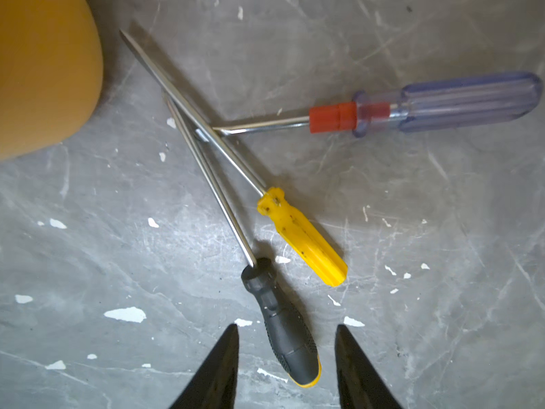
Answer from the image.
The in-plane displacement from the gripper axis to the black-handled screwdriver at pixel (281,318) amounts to 1 millimeter right and 30 millimeters down.
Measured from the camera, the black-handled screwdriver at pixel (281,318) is 137 millimeters away.
